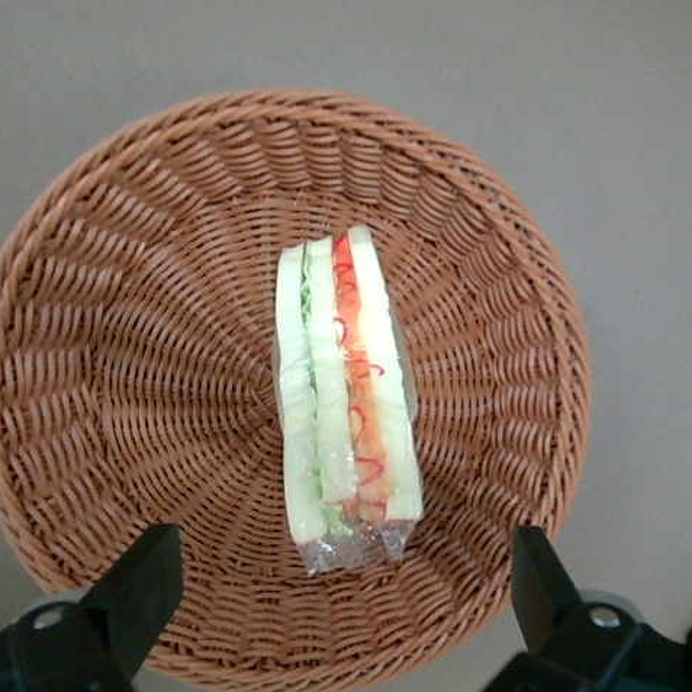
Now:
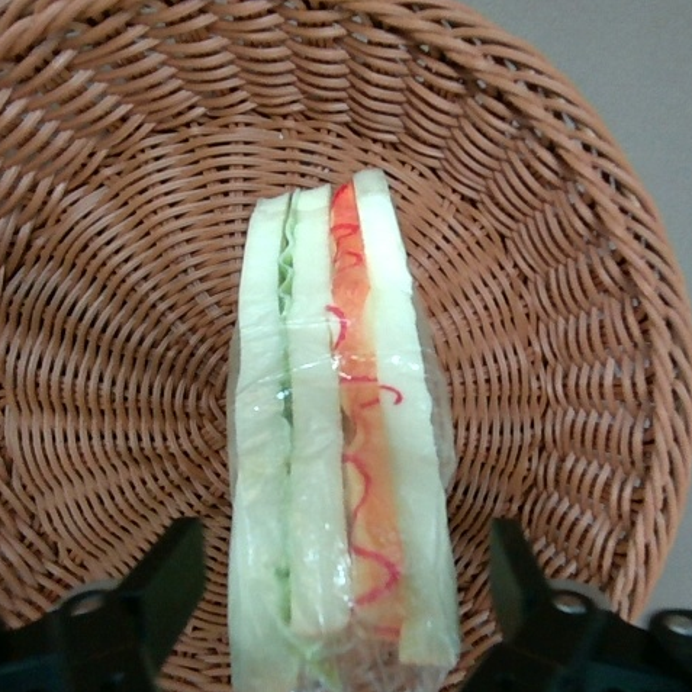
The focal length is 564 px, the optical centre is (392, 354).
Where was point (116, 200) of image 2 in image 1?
[181, 252]
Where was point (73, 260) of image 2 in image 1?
[151, 295]
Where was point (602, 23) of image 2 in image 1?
[520, 112]
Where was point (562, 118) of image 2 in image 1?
[484, 188]
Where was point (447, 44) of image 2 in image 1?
[405, 146]
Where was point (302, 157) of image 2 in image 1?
[311, 217]
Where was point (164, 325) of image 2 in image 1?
[217, 339]
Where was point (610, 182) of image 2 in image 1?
[519, 228]
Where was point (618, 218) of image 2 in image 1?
[524, 252]
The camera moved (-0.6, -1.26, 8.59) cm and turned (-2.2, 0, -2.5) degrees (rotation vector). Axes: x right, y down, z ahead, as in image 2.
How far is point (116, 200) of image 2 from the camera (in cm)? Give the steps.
Same point in image 1: (181, 252)
Lens distortion: small
Without the rotation = (181, 252) rotated by (2.2, 0, 2.5) degrees = (184, 220)
Disparity in x = 184 - 116 = 68 px
Pixels from centre = 184 - 392 = -208 px
Depth = (focal length · move right - pixels from centre · move ahead) / disparity = (564 · (-0.6) - (-208) · 8.59) / 68 = (-338.4 - (-1786.72)) / 68 = 1448.32 / 68 = 21.3 cm
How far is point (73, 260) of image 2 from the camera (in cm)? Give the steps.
Same point in image 1: (151, 295)
Lens distortion: small
Without the rotation = (151, 295) rotated by (2.2, 0, 2.5) degrees = (153, 262)
Disparity in x = 153 - 73 = 80 px
Pixels from centre = 153 - 392 = -239 px
Depth = (focal length · move right - pixels from centre · move ahead) / disparity = (564 · (-0.6) - (-239) · 8.59) / 80 = (-338.4 - (-2053.01)) / 80 = 1714.61 / 80 = 21.4 cm
